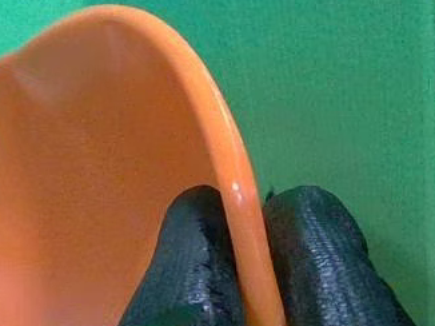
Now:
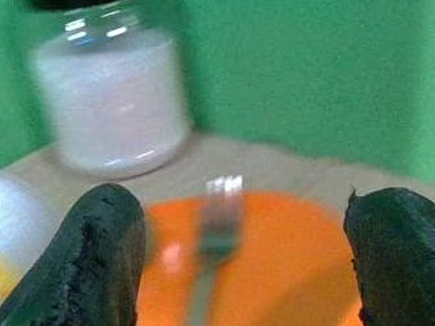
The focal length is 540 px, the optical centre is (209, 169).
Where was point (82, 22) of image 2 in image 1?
out of view
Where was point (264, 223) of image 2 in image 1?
out of view
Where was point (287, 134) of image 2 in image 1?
hidden
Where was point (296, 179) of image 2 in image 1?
out of view
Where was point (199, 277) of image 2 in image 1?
out of view
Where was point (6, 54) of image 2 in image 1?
out of view
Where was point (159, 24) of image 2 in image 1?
out of view
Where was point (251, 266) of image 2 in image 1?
out of view
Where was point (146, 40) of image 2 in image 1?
out of view
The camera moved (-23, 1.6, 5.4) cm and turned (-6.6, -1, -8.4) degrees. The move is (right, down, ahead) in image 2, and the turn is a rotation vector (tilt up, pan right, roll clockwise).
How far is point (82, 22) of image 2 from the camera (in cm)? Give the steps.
Match in image 1: out of view, so can't triangulate
Depth by eye ~ 36.1 cm
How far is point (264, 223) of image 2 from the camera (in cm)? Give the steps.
Match in image 1: out of view, so can't triangulate
Depth by eye ~ 32.3 cm
